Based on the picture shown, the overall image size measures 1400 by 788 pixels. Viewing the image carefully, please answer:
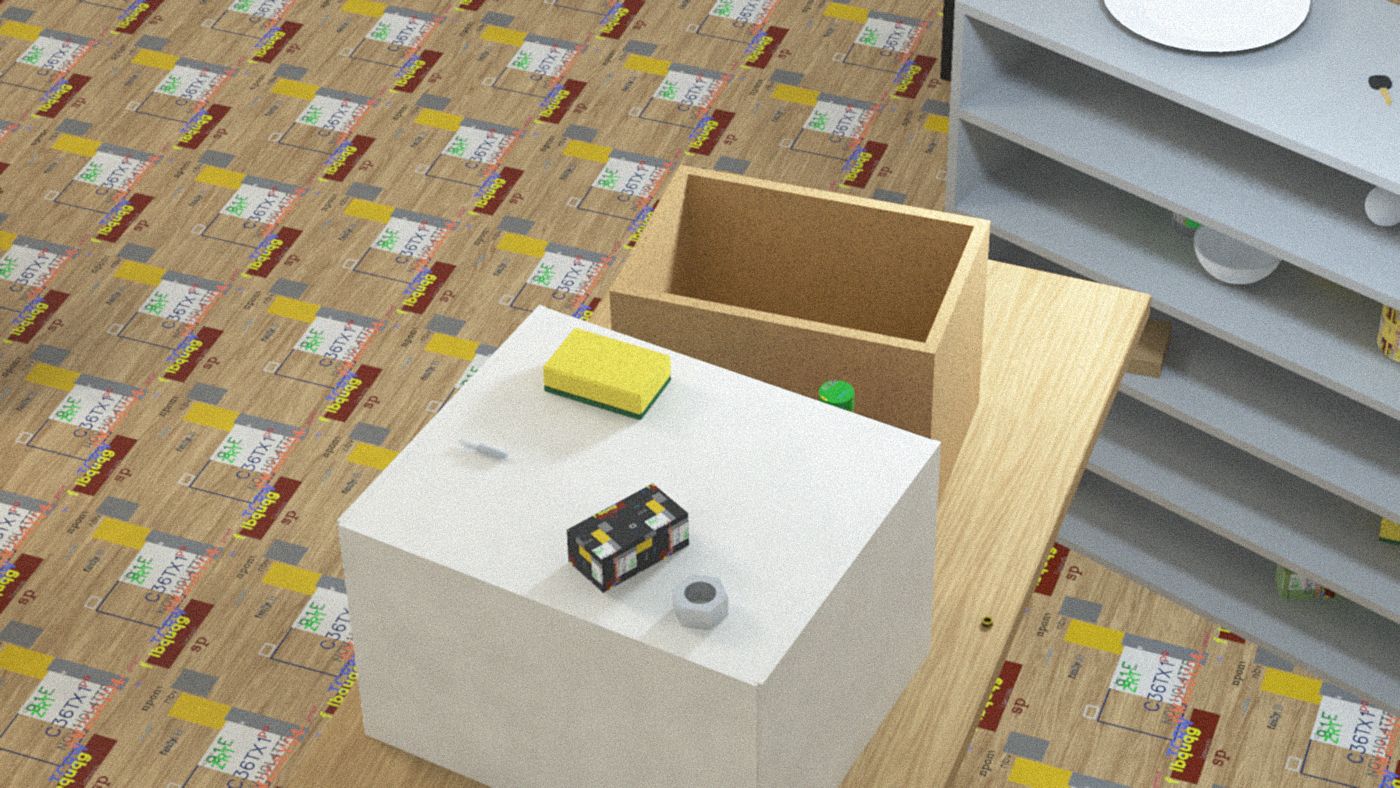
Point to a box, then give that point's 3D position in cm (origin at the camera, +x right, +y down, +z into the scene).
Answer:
(628, 537), at (-5.6, 11.2, 229.3)

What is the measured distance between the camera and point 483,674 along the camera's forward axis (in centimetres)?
238.5

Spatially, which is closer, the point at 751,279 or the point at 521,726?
the point at 521,726

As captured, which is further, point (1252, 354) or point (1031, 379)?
point (1252, 354)

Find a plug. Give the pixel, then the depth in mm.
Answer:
(486, 449), 2420 mm

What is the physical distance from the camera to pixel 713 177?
2.758 metres

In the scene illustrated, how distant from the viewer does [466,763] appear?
2.472m

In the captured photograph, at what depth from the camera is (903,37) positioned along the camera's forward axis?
4.733m

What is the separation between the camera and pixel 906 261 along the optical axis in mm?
2746

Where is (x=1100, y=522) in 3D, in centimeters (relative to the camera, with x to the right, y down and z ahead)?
(52.2, 16.8, 383.6)

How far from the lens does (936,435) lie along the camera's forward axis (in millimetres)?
2645

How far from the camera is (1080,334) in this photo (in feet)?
9.578

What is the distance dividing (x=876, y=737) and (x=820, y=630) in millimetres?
241

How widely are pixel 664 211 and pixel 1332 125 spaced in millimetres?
903

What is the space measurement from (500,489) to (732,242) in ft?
1.644

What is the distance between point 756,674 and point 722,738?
77mm

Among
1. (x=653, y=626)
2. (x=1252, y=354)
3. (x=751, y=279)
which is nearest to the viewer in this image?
(x=653, y=626)

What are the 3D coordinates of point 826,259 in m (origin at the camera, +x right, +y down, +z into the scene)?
(0.119, -0.127, 2.775)

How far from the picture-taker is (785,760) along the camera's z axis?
7.627 ft
